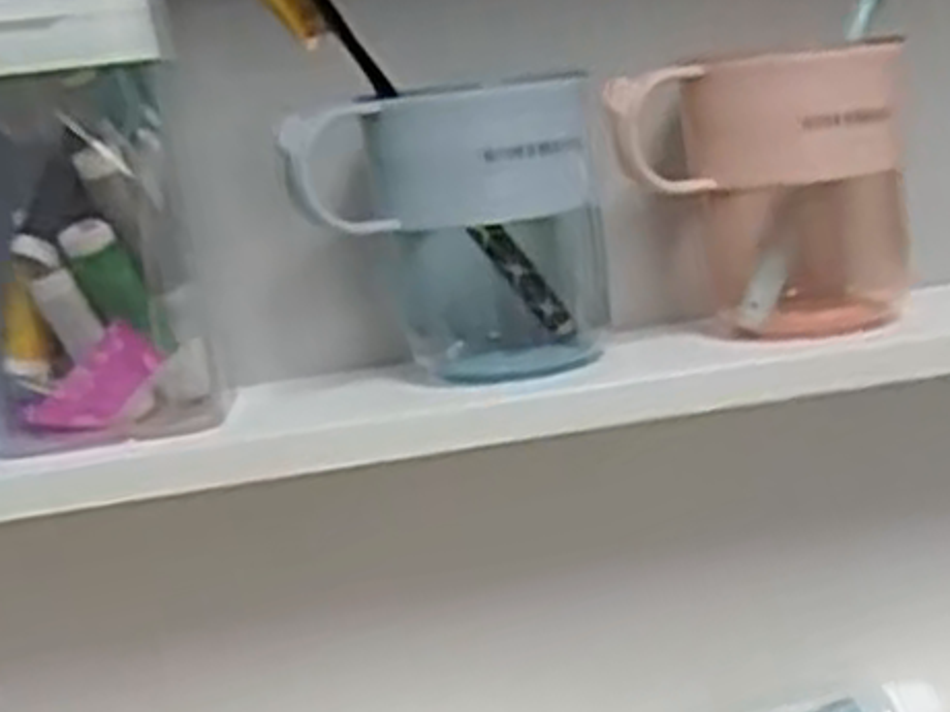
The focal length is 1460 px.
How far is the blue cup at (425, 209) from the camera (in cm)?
52.5
